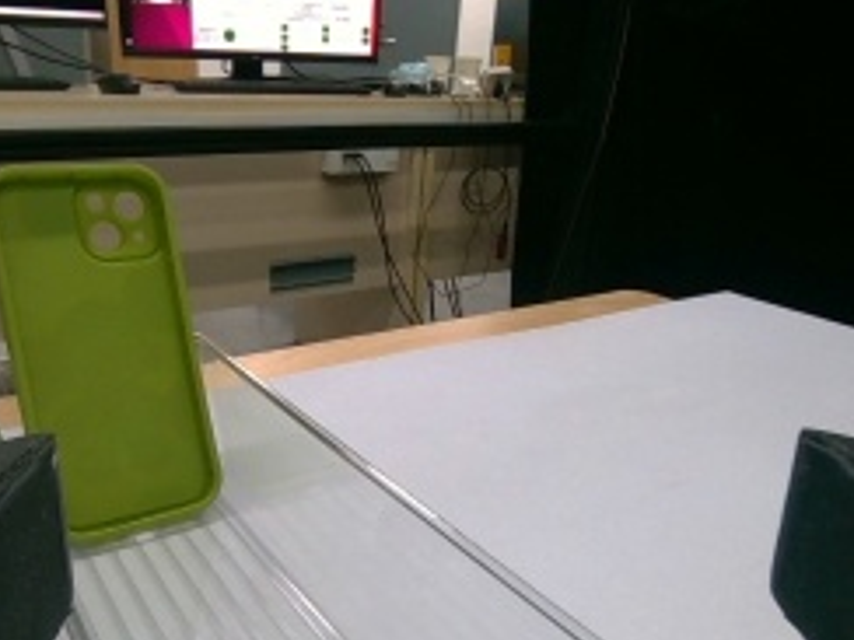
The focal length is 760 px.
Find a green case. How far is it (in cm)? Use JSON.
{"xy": [82, 229], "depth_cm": 32.1}
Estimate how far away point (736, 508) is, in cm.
35.9
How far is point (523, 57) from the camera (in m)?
2.010
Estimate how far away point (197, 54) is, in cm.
174.5
